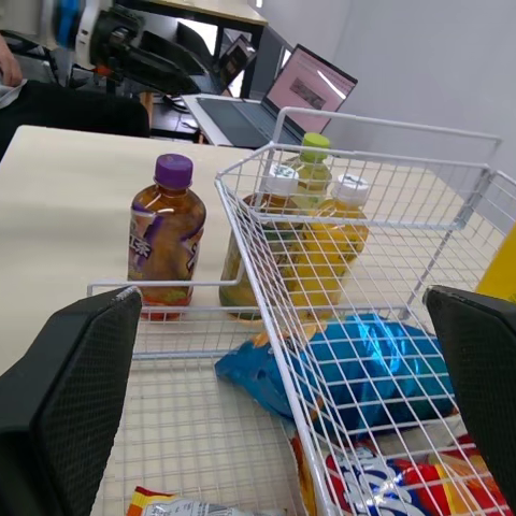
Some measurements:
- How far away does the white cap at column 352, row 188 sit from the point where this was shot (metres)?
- About 0.352 metres from the camera.
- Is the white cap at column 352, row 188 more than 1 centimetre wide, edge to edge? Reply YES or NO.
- YES.
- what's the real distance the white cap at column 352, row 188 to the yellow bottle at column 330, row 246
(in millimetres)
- My estimate is 53 millimetres.
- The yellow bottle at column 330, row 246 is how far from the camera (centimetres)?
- Looks like 36.6 centimetres.
